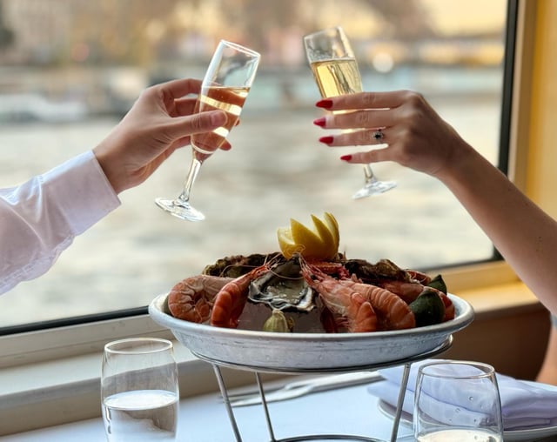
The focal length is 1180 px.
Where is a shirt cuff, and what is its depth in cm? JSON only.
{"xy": [81, 191], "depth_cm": 144.6}
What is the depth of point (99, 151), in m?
1.445
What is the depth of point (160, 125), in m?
1.391
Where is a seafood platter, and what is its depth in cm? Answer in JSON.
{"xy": [311, 309], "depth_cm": 117.7}
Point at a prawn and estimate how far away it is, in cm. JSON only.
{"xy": [384, 305], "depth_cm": 117.0}
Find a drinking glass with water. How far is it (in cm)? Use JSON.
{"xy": [139, 391], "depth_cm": 120.9}
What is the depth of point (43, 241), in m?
1.446
